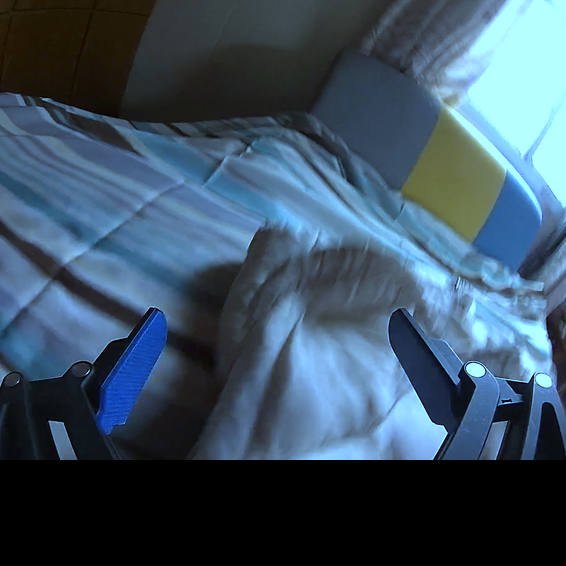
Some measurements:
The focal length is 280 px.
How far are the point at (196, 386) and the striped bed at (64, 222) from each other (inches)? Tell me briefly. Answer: Just about 7.2 in.
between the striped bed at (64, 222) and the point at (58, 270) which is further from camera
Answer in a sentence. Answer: The striped bed at (64, 222), it's more distant.
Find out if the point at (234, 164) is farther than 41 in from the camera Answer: No
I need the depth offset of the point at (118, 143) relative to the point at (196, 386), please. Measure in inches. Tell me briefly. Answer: by 6.8 in
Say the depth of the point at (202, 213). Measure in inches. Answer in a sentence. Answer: That's 11.9 in.
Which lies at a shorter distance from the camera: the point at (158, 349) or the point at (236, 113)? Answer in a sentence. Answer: That's the point at (158, 349).
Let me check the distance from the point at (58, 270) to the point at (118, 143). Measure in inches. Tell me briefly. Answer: About 9.2 in.
